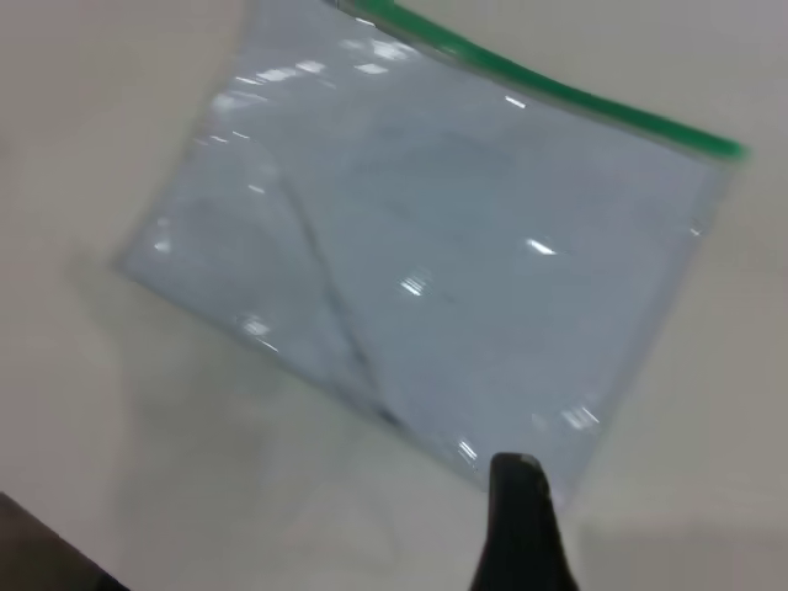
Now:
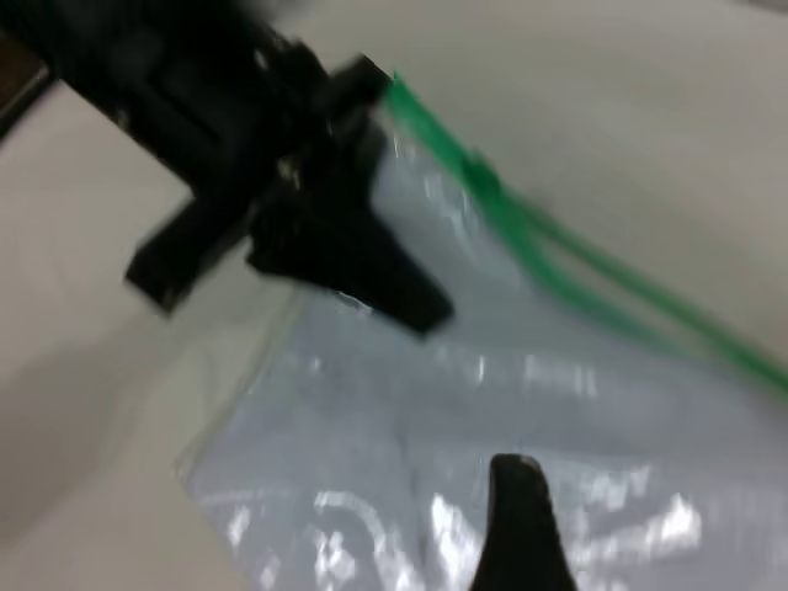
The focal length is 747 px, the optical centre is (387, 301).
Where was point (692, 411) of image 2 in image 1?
[452, 104]
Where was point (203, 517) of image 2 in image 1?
[100, 263]
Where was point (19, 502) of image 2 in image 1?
out of view
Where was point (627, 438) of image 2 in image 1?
[412, 131]
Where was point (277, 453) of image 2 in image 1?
[152, 203]
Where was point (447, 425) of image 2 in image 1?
[284, 152]
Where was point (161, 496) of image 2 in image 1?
[58, 257]
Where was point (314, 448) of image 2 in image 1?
[182, 192]
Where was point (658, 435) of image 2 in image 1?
[432, 124]
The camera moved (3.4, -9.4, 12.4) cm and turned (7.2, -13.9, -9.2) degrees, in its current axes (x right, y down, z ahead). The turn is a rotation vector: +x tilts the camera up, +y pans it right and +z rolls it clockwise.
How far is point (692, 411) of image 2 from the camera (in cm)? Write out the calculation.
Same point in image 1: (452, 104)
Lens distortion: small
With the camera's turn undone = (452, 104) rotated by (-7.2, 13.9, 9.2) degrees = (663, 222)
Shift in y = 222 - 411 = -189 px
Pixels from centre = 222 - 301 = -79 px
Depth = (focal length × move down - pixels from centre × move ahead) / shift = (747 × (-9.4) - (-79) × 12.4) / (-189) = (-7021.8 - (-979.6)) / (-189) = -6042.2 / (-189) = 32.0 cm
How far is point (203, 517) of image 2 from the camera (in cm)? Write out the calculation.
Same point in image 1: (100, 263)
Lens distortion: small
With the camera's turn undone = (100, 263) rotated by (-7.2, 13.9, 9.2) degrees = (295, 328)
Shift in y = 328 - 517 = -189 px
Pixels from centre = 328 - 301 = 27 px
Depth = (focal length × move down - pixels from centre × move ahead) / shift = (747 × (-9.4) - 27 × 12.4) / (-189) = (-7021.8 - 334.8) / (-189) = -7356.6 / (-189) = 38.9 cm
